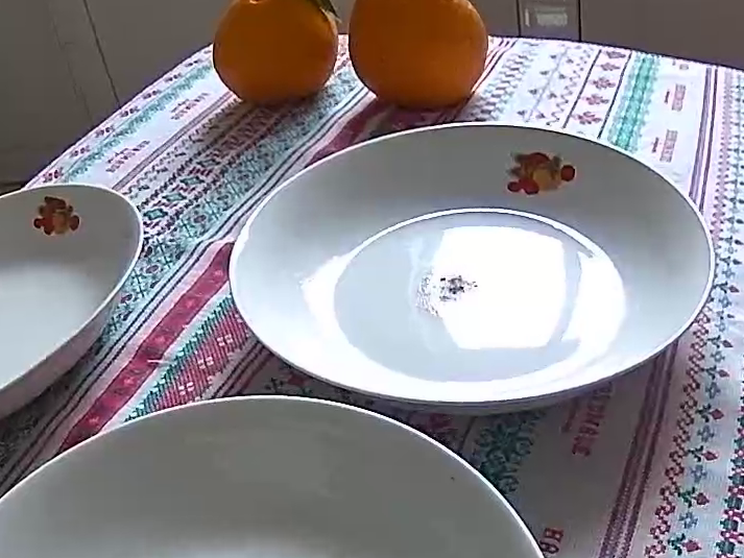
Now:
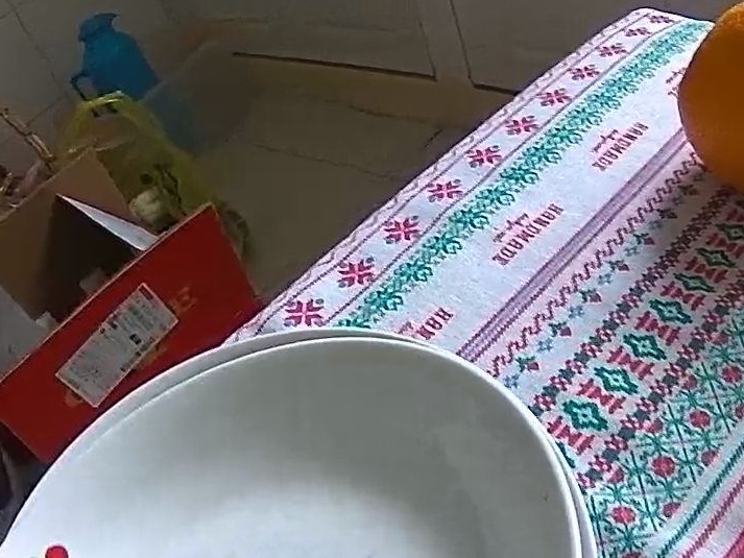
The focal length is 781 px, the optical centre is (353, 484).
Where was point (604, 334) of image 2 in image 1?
[168, 182]
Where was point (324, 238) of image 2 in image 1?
hidden
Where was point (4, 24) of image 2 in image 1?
out of view
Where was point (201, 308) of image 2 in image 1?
out of view
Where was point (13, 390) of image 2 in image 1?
out of view
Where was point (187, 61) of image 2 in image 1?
out of view
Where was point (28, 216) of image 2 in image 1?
out of view
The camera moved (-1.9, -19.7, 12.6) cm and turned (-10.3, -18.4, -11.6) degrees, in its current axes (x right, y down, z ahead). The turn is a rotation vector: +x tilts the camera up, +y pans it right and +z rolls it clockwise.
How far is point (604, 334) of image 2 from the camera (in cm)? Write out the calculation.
Same point in image 1: (168, 182)
Lens distortion: too large to triangulate
Estimated depth ≈ 25.6 cm
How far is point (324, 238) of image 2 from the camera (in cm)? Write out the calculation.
Same point in image 1: hidden, so can't triangulate
Estimated depth ≈ 126.7 cm
